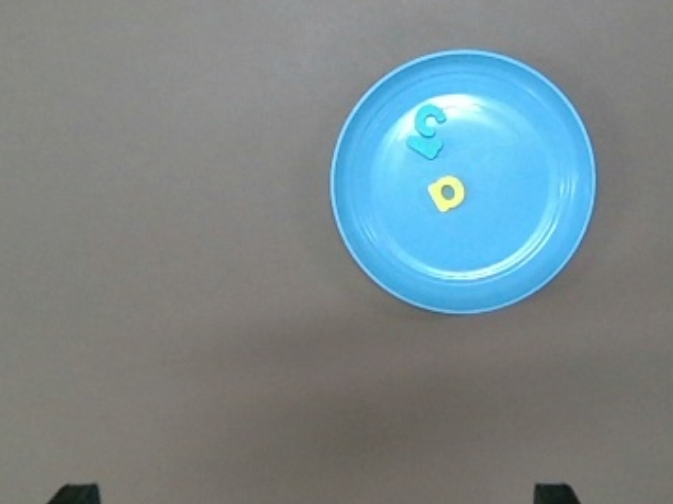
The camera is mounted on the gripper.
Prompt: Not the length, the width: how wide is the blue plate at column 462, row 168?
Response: 19.8cm.

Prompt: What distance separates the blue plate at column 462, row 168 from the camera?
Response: 56.4cm.

